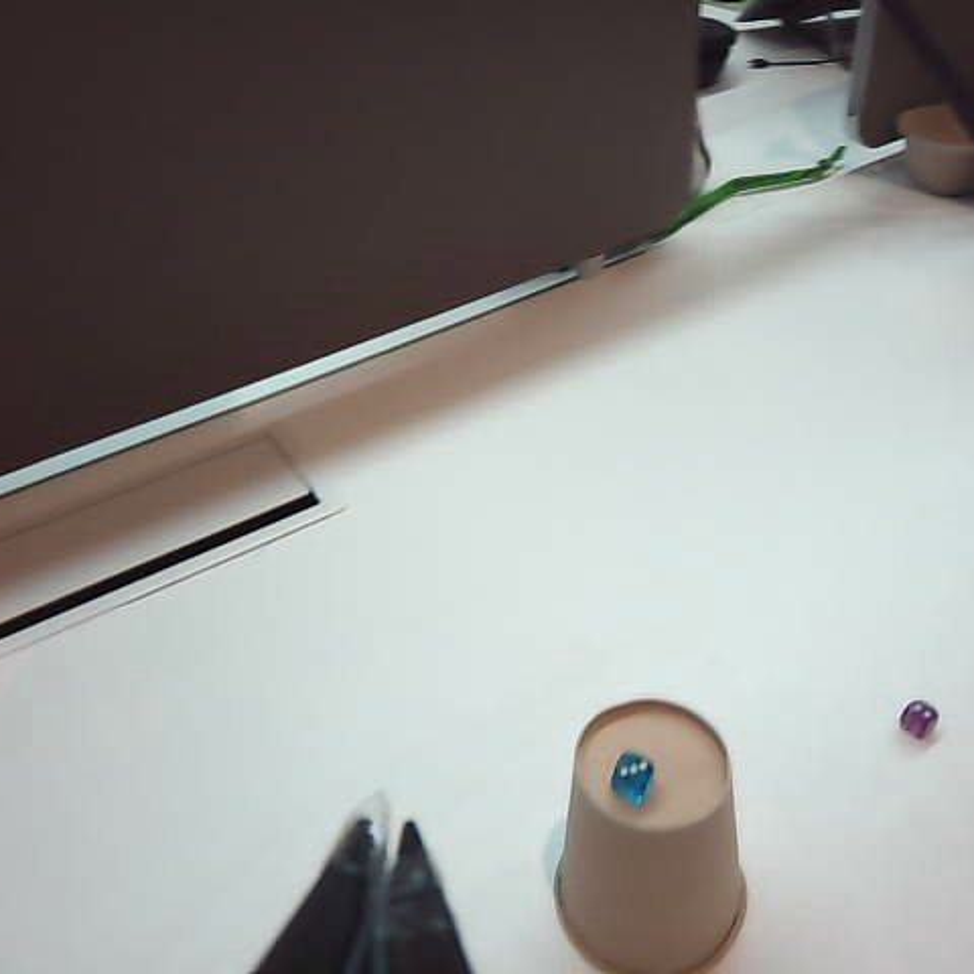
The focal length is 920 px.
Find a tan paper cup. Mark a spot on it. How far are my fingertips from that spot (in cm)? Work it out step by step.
Where the fingertips would meet: pixel (381, 858), depth ≈ 9.5 cm
Tan paper cup: pixel (650, 881), depth ≈ 31.1 cm
Ahead = object depth - fingertip depth = 31.1 - 9.5 = 21.6 cm
Right of the fingertips ≈ 6.9 cm
Down from the fingertips ≈ 9.4 cm
Total distance = √(ahead² + right² + down²) = √(21.6² + 6.9² + 9.4²) = 24.5 cm
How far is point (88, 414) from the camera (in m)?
0.609
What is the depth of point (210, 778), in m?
0.438
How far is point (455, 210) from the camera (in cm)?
66.9
